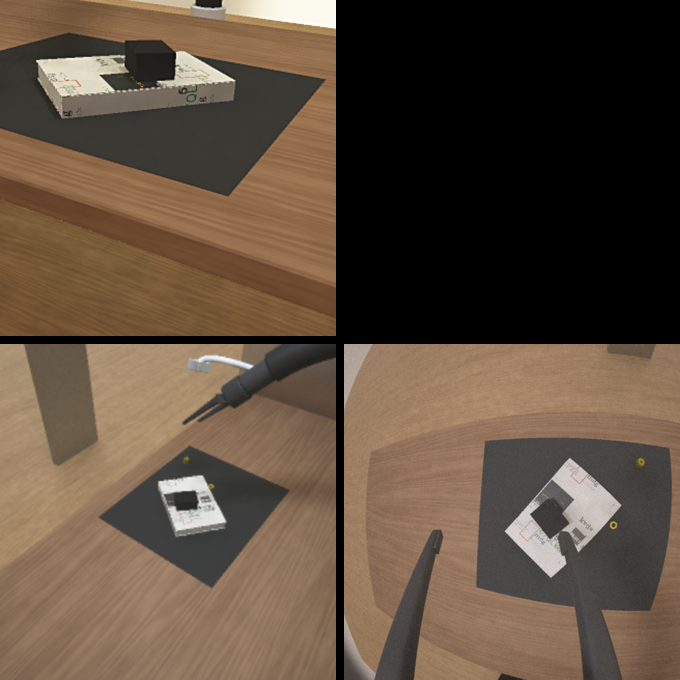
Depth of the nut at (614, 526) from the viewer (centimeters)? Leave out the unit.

37

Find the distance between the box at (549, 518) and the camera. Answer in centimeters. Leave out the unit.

37

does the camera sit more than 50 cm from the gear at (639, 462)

Nope

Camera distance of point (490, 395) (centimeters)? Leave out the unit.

120

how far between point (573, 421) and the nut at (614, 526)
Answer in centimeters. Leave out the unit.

27

